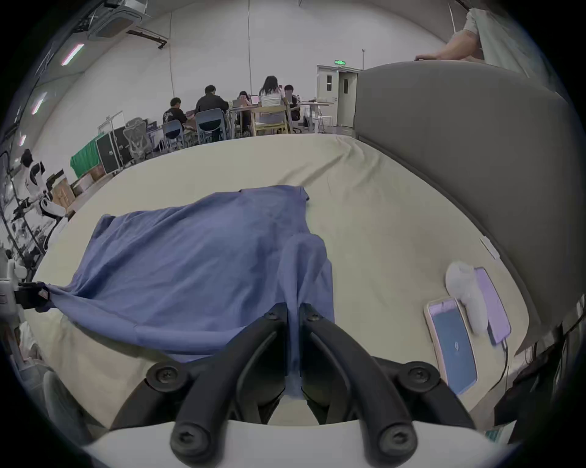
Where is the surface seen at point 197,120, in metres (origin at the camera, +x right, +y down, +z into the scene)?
(-1.537, -1.852, 2.144)

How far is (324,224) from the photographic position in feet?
1.119

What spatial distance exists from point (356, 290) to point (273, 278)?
0.120m

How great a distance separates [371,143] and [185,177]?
1.007 metres

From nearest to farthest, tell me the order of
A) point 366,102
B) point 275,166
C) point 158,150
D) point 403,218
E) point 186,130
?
point 403,218
point 275,166
point 366,102
point 186,130
point 158,150

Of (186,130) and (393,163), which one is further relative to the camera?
(186,130)

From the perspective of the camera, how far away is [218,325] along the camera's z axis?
154 mm

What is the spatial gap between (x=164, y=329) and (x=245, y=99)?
4666mm

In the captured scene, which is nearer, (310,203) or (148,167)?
(310,203)

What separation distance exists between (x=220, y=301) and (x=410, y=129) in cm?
87.3

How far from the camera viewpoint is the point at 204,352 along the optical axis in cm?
12.8

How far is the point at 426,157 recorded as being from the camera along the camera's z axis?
501 millimetres

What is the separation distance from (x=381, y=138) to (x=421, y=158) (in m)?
0.327

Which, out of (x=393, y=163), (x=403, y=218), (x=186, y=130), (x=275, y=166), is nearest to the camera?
(x=403, y=218)

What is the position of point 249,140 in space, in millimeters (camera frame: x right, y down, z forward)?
(-286, -614, 1013)

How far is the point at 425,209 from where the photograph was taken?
0.384 meters

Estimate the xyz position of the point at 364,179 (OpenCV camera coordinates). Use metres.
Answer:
(0.224, -0.172, 0.500)

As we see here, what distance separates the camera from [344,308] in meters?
0.211

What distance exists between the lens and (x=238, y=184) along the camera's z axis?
48.5 cm

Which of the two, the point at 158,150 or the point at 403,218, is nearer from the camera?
the point at 403,218

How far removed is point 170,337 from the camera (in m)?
0.130

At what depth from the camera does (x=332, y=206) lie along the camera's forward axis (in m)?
0.386

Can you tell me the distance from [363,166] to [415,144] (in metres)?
0.278
